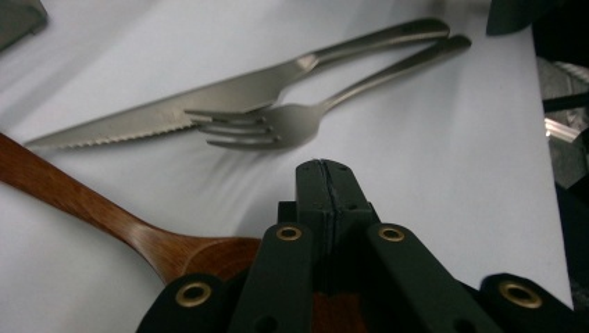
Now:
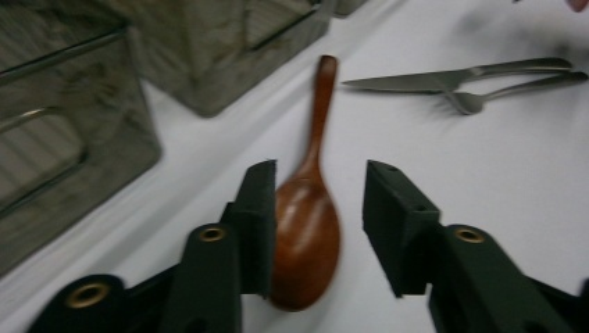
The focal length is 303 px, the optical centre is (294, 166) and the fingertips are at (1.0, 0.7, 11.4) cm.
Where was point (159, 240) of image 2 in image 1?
out of view
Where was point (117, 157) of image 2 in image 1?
out of view
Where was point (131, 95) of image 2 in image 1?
out of view
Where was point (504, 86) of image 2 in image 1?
[354, 81]
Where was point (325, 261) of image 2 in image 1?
out of view
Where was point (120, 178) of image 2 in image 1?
out of view
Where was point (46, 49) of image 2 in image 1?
out of view
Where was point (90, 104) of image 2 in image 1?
out of view
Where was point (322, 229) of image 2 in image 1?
out of view
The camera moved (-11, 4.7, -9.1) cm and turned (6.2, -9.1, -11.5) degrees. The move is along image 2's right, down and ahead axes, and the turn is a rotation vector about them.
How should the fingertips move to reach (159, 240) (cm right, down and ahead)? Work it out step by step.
Match in image 1: out of view, so can't triangulate
Estimated depth ≈ 14.4 cm
Right of the camera = (x − centre x) × depth ÷ focal length = (159 − 294) × 14.4 ÷ 303 = -6.4 cm
Down from the camera = (y − centre y) × depth ÷ focal length = (240 − 166) × 14.4 ÷ 303 = 3.5 cm
From the fingertips = (right, down, depth) − fingertips = (-6.4, 3.5, 14.4) − (1.0, 0.7, 11.4) = (-7.4, 2.8, 3.0) cm
Between the fingers? no
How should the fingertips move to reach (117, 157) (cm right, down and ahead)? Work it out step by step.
Match in image 1: out of view, so can't triangulate
Estimated depth ≈ 14.0 cm
Right of the camera = (x − centre x) × depth ÷ focal length = (117 − 294) × 14.0 ÷ 303 = -8.2 cm
Down from the camera = (y − centre y) × depth ÷ focal length = (157 − 166) × 14.0 ÷ 303 = -0.4 cm
From the fingertips = (right, down, depth) − fingertips = (-8.2, -0.4, 14.0) − (1.0, 0.7, 11.4) = (-9.2, -1.1, 2.6) cm
Between the fingers? no
